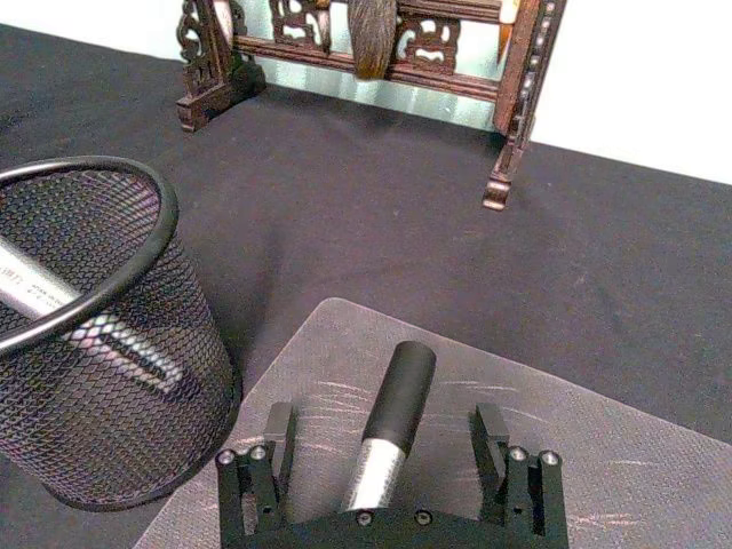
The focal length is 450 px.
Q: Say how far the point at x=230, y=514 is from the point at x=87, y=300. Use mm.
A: 68 mm
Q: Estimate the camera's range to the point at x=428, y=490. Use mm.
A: 168 mm
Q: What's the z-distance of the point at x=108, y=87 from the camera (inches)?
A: 16.9 in
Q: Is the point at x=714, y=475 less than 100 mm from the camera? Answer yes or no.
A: No
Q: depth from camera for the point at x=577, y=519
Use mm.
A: 161 mm
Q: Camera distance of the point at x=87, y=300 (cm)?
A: 10.4 cm
